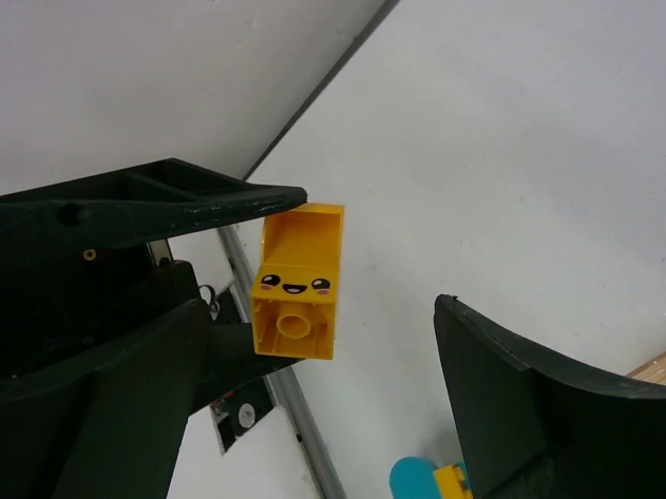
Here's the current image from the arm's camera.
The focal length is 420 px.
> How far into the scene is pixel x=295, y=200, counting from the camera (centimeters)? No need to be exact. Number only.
16
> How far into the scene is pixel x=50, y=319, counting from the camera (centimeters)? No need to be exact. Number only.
16
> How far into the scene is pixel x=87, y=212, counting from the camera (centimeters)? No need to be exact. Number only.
14
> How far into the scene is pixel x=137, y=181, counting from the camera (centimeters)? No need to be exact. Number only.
18
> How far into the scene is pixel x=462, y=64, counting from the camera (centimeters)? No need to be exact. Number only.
47
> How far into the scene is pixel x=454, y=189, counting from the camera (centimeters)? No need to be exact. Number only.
43
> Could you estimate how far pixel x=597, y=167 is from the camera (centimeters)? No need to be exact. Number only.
35
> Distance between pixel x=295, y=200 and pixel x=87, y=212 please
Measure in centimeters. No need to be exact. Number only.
7
